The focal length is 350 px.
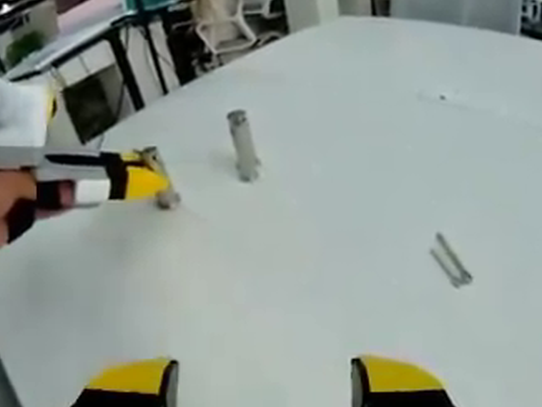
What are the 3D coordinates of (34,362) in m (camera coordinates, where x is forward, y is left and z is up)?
(0.216, 0.191, -0.130)

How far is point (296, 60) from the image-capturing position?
0.678 meters

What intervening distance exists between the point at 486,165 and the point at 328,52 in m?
0.485

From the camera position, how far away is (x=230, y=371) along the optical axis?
20.2cm

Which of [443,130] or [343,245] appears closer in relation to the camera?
[343,245]

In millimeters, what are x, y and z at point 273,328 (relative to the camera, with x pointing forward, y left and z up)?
(224, -2, -83)

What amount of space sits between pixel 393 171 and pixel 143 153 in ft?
0.797

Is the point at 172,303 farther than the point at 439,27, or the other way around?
the point at 439,27

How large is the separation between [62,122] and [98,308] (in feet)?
5.937

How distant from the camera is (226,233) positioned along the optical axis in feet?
1.002

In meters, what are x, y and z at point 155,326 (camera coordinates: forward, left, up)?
(0.237, 0.084, -0.090)

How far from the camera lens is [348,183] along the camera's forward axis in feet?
1.088

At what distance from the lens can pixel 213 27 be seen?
2.139m

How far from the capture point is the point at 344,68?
1.965 ft

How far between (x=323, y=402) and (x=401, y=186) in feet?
0.686

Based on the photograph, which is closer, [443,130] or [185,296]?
[185,296]

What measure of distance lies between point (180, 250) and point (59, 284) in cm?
12.8

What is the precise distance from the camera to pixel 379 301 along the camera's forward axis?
0.737 feet

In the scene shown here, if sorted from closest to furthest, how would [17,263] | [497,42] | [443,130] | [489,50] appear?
[17,263]
[443,130]
[489,50]
[497,42]

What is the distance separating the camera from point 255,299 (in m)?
0.245

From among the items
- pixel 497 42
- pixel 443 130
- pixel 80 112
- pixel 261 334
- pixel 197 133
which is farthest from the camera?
pixel 80 112

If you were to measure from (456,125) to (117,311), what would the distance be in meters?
0.419

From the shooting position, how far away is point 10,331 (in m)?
0.244
